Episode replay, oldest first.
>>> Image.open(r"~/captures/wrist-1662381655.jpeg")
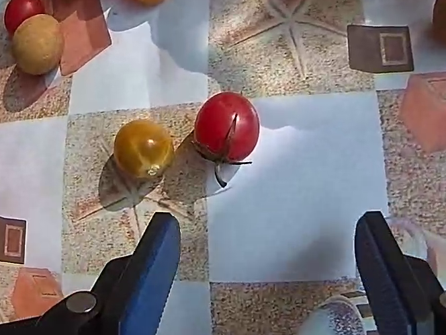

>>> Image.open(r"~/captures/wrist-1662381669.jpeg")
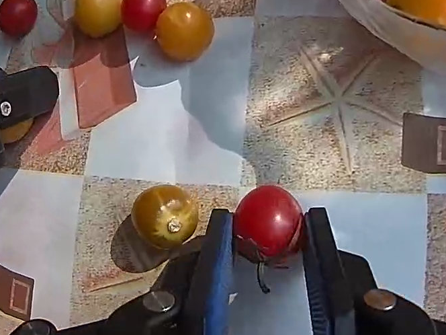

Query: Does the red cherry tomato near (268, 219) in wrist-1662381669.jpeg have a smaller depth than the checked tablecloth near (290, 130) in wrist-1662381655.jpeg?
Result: yes
